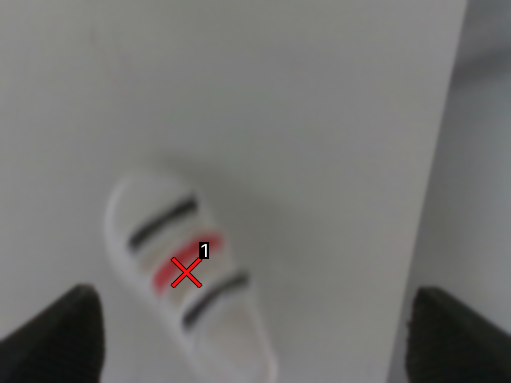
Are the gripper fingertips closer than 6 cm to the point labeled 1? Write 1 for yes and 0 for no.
0

